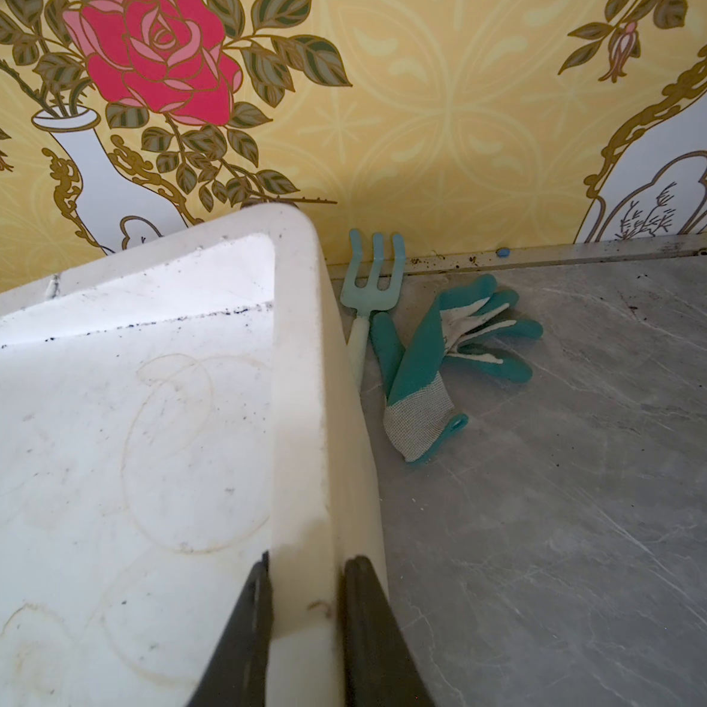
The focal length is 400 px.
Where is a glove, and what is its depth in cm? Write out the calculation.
Location: (423, 418)
Edge pixels: (387, 397), (517, 295)
Apparent span = √((517 − 387)² + (397 − 295)²) = 165 px
Actual span ≈ 15.4 cm
Depth = focal length × actual span ÷ apparent span = 400 × 15.4 ÷ 165 = 37.3 cm
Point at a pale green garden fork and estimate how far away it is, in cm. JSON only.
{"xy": [368, 298], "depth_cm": 43.4}
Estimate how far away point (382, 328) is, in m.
0.40
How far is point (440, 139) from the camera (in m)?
0.35
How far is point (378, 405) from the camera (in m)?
0.38
